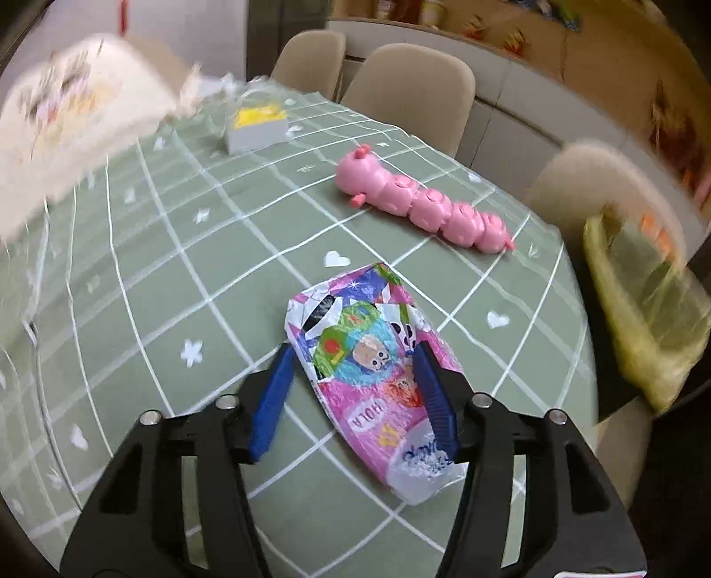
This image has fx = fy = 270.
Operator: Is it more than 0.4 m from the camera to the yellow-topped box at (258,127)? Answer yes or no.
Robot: no
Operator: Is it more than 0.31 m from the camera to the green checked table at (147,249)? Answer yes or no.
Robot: no
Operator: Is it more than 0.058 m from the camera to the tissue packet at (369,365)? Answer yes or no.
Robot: yes
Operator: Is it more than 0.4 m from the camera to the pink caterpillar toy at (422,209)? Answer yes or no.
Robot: no
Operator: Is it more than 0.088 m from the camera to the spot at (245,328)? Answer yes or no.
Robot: yes
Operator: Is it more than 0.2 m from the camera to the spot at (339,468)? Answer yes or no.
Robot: no
